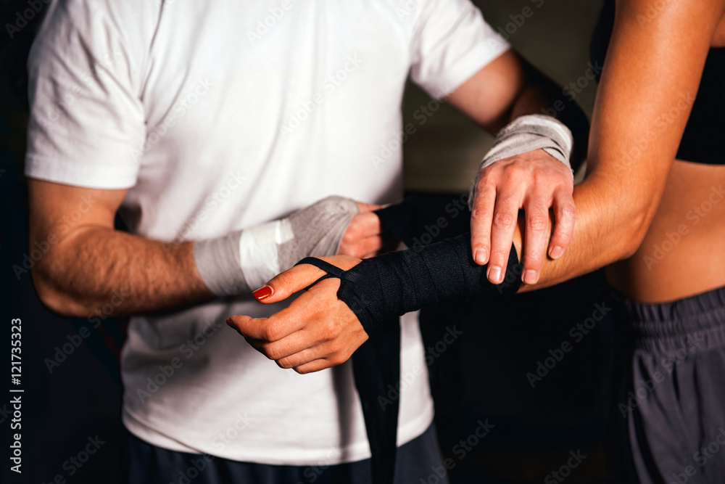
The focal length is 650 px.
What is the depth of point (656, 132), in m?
0.72
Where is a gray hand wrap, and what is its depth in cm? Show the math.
Pixel: (272, 246)
Opposite edges: (201, 275), (359, 210)
Size in the image = √((359 - 201)² + (275 - 210)²) = 171 px
Real size ≈ 22.1 cm
Depth = focal length · real size / size in the image = 650 · 22.1 / 171 = 84.0 cm
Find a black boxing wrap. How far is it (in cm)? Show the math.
Pixel: (417, 279)
Opposite edges: (299, 262), (519, 268)
Size in the image = √((519 - 299)² + (268 - 262)²) = 220 px
Real size ≈ 23.7 cm
Depth = focal length · real size / size in the image = 650 · 23.7 / 220 = 70.0 cm
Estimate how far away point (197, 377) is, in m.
0.91
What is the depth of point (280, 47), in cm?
89.7
